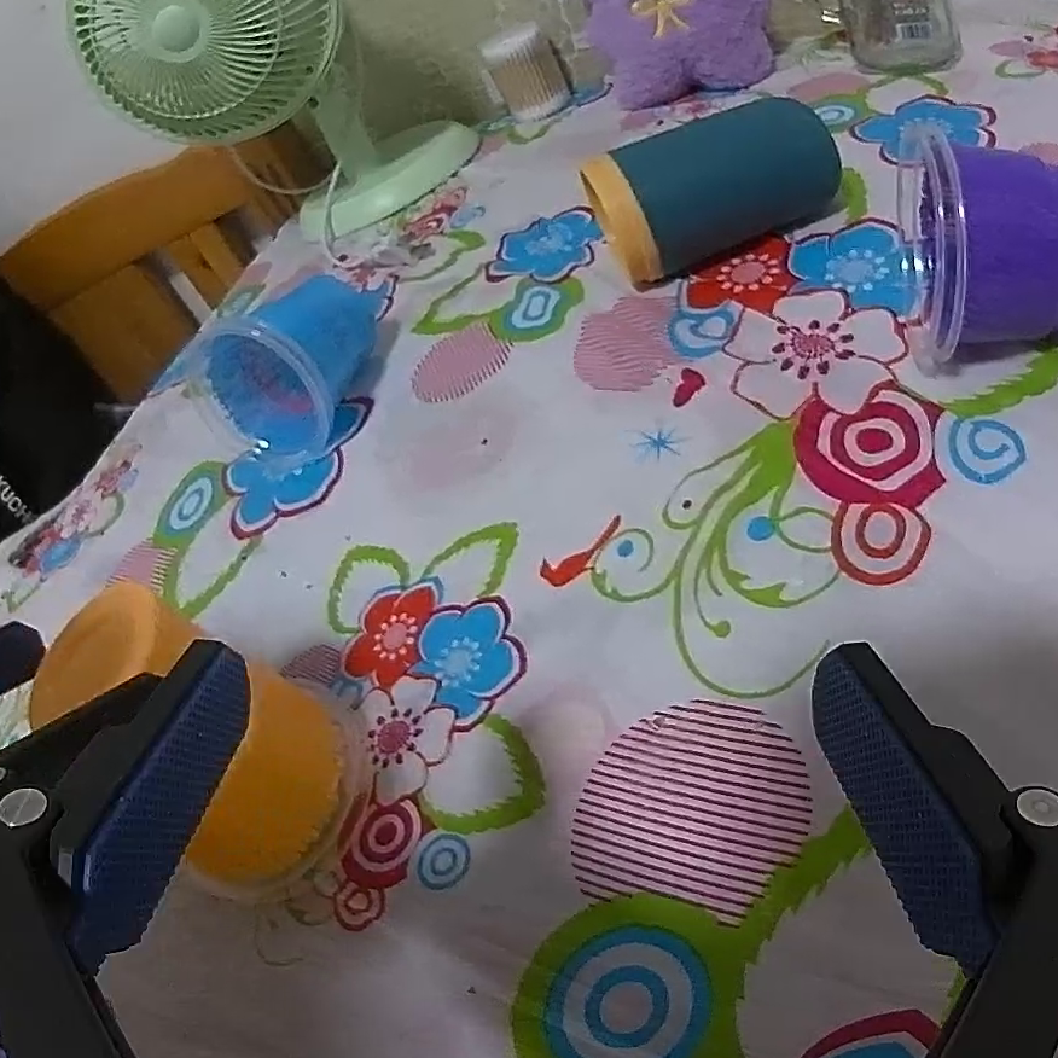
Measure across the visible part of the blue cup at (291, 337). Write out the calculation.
Actual size ≈ 9.7 cm
Edges: (240, 450), (320, 275)
Size in pixels = √((320 - 240)² + (450 - 275)²) = 192 px
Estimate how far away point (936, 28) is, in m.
0.358
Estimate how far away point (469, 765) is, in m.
0.190
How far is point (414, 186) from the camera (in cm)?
55.0
